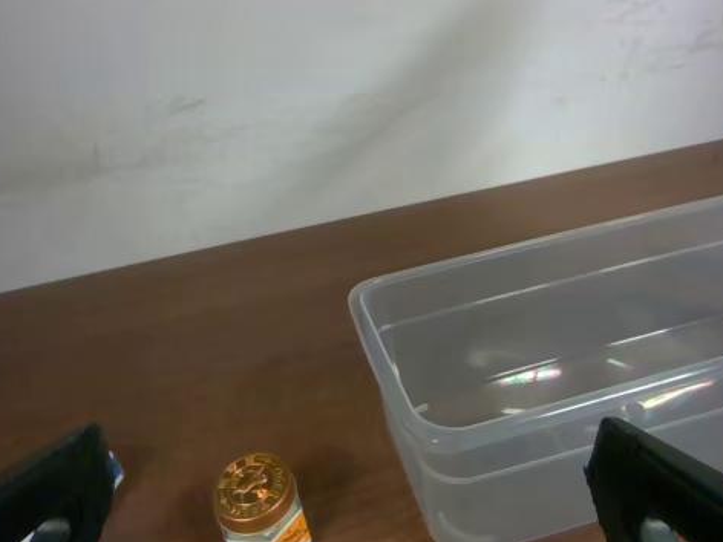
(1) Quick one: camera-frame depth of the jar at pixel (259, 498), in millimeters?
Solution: About 231 mm.
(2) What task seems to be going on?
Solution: The gripper may be about to pick up small items and put them in the clear plastic bin, though this isn't certain.
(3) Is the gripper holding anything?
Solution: No, the gripper doesn't appear to be holding anything.
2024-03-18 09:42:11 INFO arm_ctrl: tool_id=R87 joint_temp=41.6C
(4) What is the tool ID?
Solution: R87
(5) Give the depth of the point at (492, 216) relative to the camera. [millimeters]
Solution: About 590 mm.
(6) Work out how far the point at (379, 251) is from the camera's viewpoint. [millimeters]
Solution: About 548 mm.
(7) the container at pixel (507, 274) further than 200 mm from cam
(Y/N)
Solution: Y.
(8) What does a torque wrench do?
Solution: It tightens a nut or bolt to a set amount of torque.
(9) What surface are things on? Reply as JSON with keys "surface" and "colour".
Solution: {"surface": "table", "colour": "brown"}
